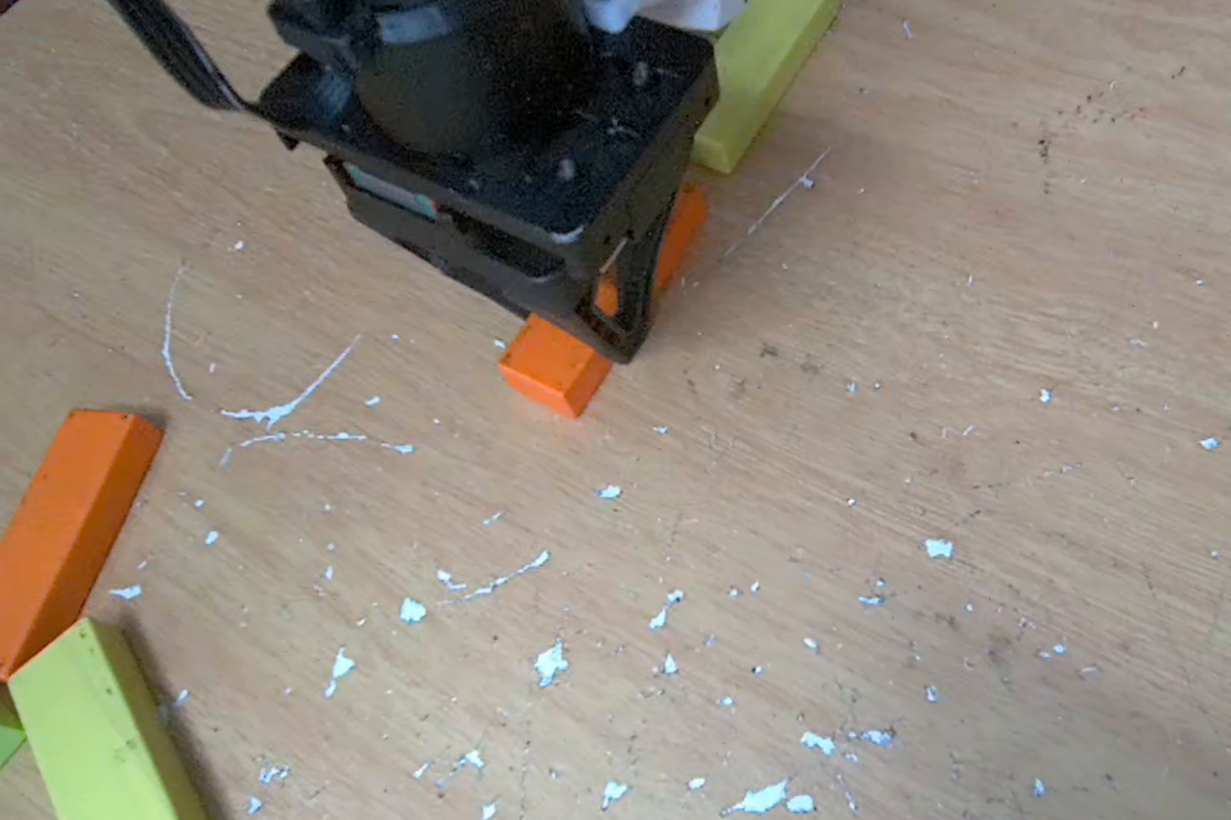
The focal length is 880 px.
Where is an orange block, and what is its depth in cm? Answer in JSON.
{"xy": [41, 572], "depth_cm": 28.6}
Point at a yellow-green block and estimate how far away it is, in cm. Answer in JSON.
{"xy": [129, 807], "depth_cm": 24.6}
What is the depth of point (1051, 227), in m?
0.295
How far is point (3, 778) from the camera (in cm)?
27.4
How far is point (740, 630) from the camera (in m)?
0.254
